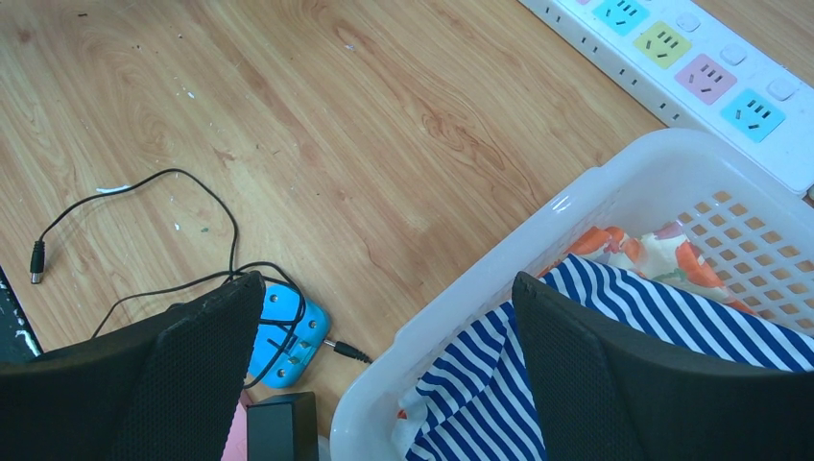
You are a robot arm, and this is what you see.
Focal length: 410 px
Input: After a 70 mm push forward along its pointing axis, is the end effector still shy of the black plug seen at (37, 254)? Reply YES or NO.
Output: YES
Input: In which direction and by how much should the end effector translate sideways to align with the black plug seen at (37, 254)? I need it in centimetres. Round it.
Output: left: 29 cm
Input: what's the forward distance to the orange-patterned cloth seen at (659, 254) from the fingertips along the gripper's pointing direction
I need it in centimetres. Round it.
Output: 7 cm
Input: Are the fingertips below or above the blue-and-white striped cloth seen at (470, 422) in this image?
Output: above
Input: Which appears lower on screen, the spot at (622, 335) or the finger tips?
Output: the spot at (622, 335)
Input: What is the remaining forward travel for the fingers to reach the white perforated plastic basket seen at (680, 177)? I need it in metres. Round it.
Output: 0.09 m
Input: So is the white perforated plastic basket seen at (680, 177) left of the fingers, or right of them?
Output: right
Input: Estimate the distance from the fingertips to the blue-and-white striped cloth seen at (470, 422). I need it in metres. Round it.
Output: 0.14 m
